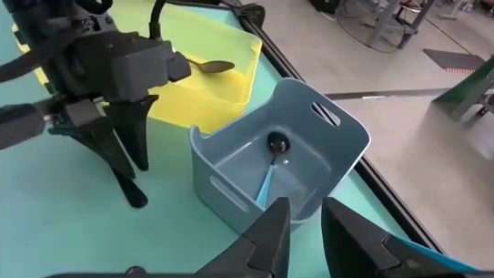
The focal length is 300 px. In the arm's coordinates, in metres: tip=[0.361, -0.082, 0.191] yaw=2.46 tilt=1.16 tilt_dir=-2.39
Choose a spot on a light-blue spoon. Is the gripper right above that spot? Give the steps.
Light-blue spoon: pixel (270, 173)
Spot straight below the gripper: below the image
Error right in the image: about 0.028 m
Error up in the image: about 0.189 m
Image right, in the arm's axes = (cos(yaw), sin(yaw)) = (cos(2.46), sin(2.46)) = (-0.777, 0.630)
Image up, in the arm's axes = (-sin(yaw), cos(yaw)) = (-0.630, -0.777)
Move = error right * image right + error up * image up = 0.028 * (-0.777, 0.630) + 0.189 * (-0.630, -0.777) = (-0.141, -0.129) m
New position = tip + move = (0.361, -0.082) + (-0.141, -0.129) = (0.220, -0.211) m
Length of the move = sqrt((-0.141)^2 + (-0.129)^2) = 0.191 m
Lined up (within 0.02 m)? 0.191 >= 0.02, so no
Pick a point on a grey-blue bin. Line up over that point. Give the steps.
Grey-blue bin: pixel (286, 150)
Spot straight below the gripper: below the image
Error right in the image: about 0.048 m
Error up in the image: about 0.235 m
Image right, in the arm's axes = (cos(yaw), sin(yaw)) = (cos(2.46), sin(2.46)) = (-0.777, 0.630)
Image up, in the arm's axes = (-sin(yaw), cos(yaw)) = (-0.630, -0.777)
Move = error right * image right + error up * image up = 0.048 * (-0.777, 0.630) + 0.235 * (-0.630, -0.777) = (-0.185, -0.152) m
New position = tip + move = (0.361, -0.082) + (-0.185, -0.152) = (0.176, -0.234) m
Length of the move = sqrt((-0.185)^2 + (-0.152)^2) = 0.239 m
Already lined up (within 0.02 m)? 0.239 >= 0.02, so no
